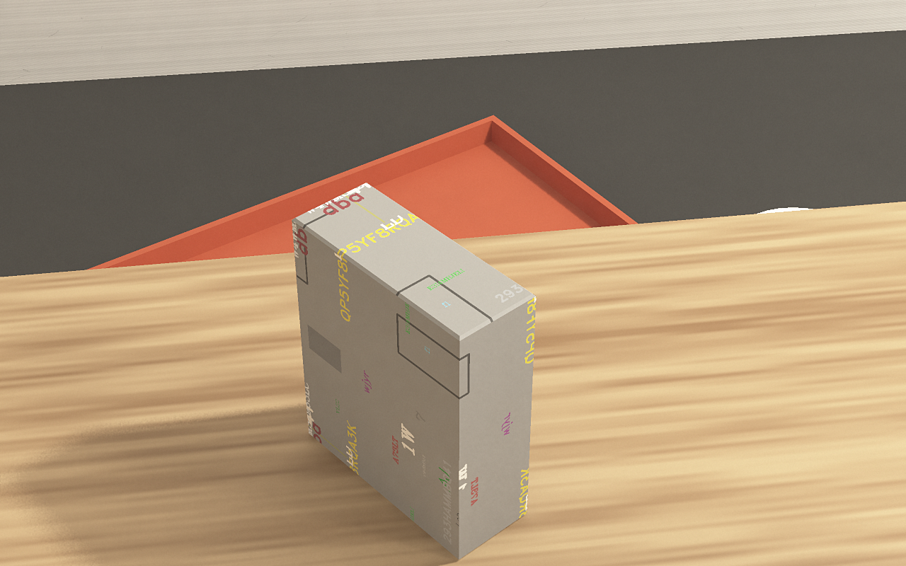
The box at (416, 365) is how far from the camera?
17.2 inches
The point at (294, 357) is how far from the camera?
21.3 inches
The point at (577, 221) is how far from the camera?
39.8 inches
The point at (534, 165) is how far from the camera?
41.4 inches
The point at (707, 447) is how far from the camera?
20.0 inches
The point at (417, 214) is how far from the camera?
40.1 inches
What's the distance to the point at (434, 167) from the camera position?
41.8 inches
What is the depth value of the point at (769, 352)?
21.4 inches
